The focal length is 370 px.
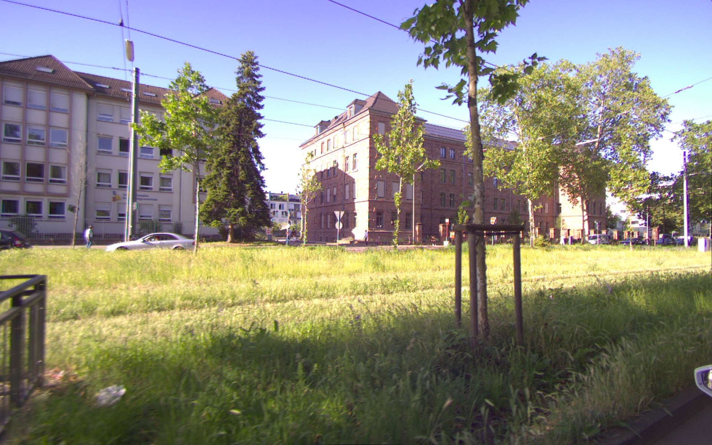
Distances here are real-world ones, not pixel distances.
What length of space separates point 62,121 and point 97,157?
13.0ft

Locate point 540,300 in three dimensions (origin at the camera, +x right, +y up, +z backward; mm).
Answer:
(2422, -966, -4853)

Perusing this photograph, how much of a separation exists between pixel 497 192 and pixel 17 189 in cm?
6536

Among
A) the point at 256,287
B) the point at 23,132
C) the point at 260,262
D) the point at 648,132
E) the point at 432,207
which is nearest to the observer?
the point at 256,287

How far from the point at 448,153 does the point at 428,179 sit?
6073 millimetres

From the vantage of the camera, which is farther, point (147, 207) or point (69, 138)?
point (147, 207)

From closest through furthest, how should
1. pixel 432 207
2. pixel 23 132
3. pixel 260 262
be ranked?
pixel 260 262 < pixel 23 132 < pixel 432 207

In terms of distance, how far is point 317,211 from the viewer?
5841 cm

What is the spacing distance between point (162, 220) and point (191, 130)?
27627 millimetres

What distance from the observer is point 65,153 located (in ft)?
113

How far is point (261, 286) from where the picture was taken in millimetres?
7688

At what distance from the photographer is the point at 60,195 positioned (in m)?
34.3

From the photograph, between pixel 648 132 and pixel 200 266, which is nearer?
pixel 200 266

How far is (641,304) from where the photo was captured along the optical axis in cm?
637

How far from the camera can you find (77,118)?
34819 millimetres

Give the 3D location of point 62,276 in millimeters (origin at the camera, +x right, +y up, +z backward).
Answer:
(-6953, -1158, -8561)

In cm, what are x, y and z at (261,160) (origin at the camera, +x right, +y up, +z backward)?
(-948, 608, -3546)

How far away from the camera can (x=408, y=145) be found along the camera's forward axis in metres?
18.2

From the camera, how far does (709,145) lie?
5243 centimetres

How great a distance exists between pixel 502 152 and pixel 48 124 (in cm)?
4426

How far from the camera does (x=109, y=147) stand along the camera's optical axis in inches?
1660

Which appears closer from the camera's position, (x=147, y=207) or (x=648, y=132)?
(x=147, y=207)

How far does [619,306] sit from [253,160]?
33140 mm
